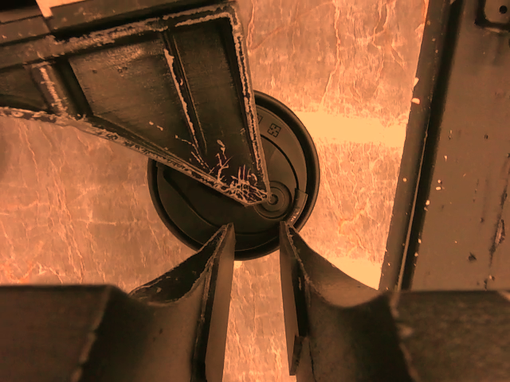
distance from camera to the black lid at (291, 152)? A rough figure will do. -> 0.16 meters.
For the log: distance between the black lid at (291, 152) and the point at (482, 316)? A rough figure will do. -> 0.13 meters.
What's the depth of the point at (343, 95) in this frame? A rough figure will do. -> 0.25 meters.
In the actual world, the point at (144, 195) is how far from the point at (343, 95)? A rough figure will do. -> 0.18 meters.
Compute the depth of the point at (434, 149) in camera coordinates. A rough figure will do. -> 0.25 meters.
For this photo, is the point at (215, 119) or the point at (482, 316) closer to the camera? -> The point at (482, 316).
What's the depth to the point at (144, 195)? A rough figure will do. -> 0.26 meters.
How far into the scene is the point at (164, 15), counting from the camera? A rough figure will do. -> 0.09 meters.
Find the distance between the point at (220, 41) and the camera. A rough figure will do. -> 0.10 meters.
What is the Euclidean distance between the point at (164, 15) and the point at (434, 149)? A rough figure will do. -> 0.24 meters.
